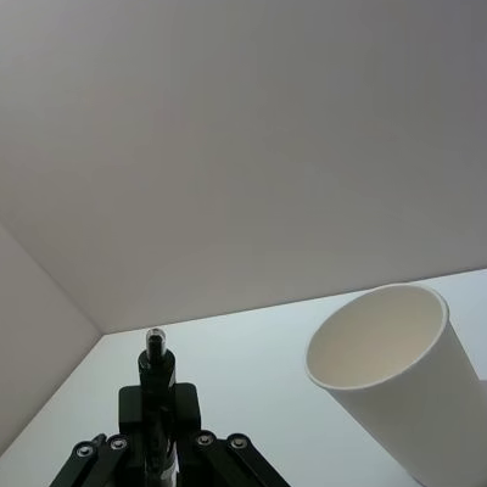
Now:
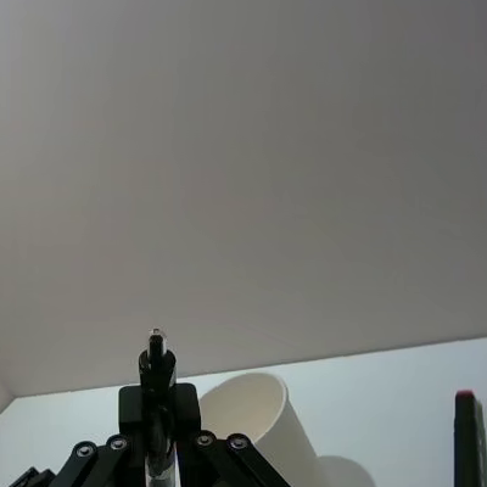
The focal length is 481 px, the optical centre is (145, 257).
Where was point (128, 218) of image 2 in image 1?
[218, 132]
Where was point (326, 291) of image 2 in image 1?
[466, 196]
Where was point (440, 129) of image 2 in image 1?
out of view
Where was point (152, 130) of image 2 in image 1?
[246, 19]
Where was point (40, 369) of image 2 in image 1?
[126, 306]
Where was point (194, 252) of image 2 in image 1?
[297, 164]
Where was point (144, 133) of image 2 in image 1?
[236, 24]
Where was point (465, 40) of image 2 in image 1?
out of view
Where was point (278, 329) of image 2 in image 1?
[399, 246]
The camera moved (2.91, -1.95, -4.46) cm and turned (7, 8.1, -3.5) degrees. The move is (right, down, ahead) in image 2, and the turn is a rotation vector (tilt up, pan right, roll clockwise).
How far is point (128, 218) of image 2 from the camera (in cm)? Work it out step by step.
Same point in image 1: (218, 132)
Lens distortion: small
With the camera's turn undone = (218, 132) rotated by (-7, -8.1, 3.5) degrees = (154, 197)
Shift in x = 154 − 128 = 26 px
Pixels from centre = 154 − 145 = 9 px
Depth = (focal length × move right − pixels from centre × move ahead) / shift = (481 × 2.91 − 9 × (-4.46)) / 26 = (1399.71 − (-40.14)) / 26 = 1439.85 / 26 = 55.4 cm
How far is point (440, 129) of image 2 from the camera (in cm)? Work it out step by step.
Same point in image 1: out of view, so can't triangulate
Depth ≈ 34.6 cm
